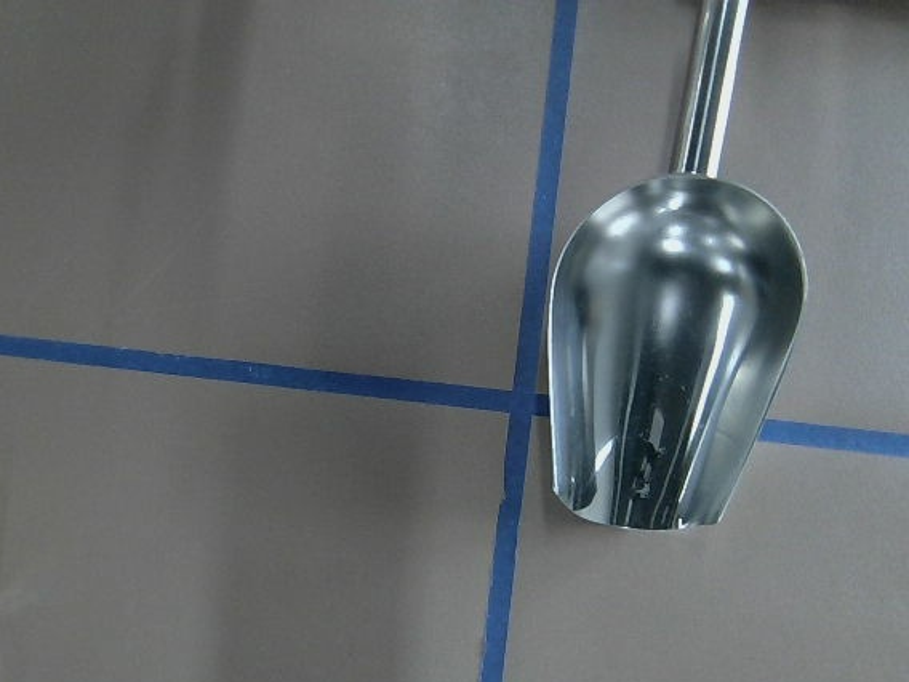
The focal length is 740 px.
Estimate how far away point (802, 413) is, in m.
0.327
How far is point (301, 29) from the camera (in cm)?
35.5
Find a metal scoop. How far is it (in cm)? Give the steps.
Pixel: (679, 361)
Endpoints: (572, 236), (804, 296)
Size in the image = √((804 − 572)² + (296 − 236)²) = 240 px
Real size ≈ 9.3 cm
Distance = focal length × real size / size in the image = 740 × 9.3 / 240 = 28.7 cm
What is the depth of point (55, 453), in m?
0.354
